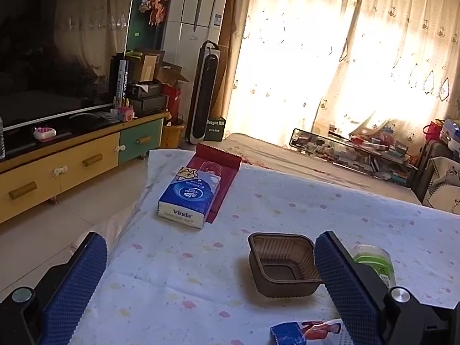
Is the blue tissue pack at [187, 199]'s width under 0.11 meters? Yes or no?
Yes
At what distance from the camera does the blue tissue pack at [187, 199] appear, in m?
The depth is 0.306 meters.
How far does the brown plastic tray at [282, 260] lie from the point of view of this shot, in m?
0.266 meters, roughly.
